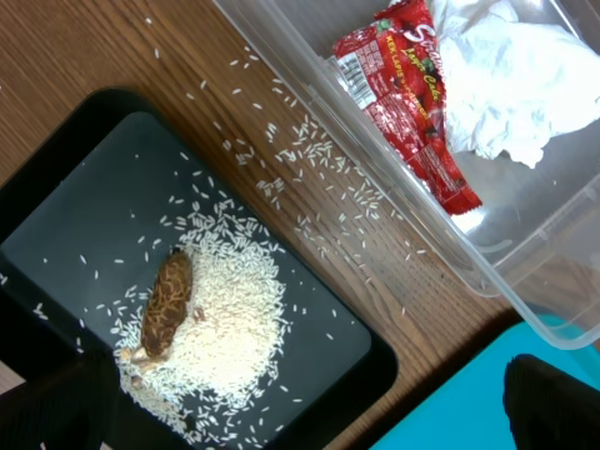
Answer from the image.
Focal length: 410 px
gripper lateral delta to the red wrapper seen at (389, 56) ... Right: 4.5 cm
end effector advance needed to reach the red wrapper seen at (389, 56) ... 19.5 cm
jaw alignment to the black tray seen at (341, 370) ... Right: 2.2 cm / down: 17.0 cm
